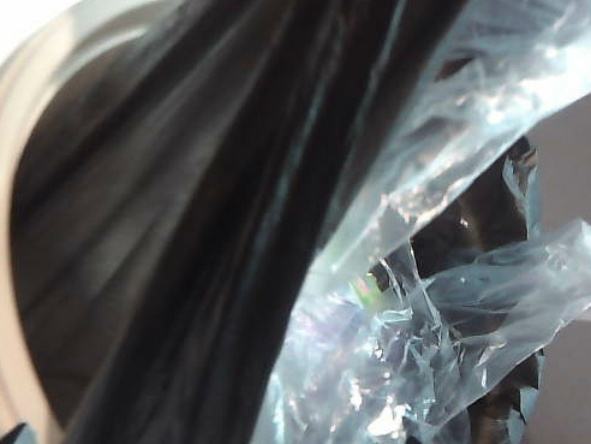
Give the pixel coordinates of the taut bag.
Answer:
(189, 243)

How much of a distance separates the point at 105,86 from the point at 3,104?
36 millimetres

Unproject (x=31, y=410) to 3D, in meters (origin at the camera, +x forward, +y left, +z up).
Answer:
(0.130, 0.064, -0.046)

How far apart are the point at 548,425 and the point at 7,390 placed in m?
0.611

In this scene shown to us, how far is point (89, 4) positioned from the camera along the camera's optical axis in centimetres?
18.6

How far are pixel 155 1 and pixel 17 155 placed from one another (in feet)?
0.272

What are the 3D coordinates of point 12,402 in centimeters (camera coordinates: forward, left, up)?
(12.8, 6.8, -4.3)

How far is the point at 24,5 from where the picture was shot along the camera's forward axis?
0.456m

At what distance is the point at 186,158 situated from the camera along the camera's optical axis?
0.475 ft

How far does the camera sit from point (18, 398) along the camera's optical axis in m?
0.129

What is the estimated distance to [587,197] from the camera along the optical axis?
0.501m

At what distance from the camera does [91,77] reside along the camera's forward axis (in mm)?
184

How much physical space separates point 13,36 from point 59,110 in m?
0.319

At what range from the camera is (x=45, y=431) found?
0.131 metres

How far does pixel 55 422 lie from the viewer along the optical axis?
0.134m
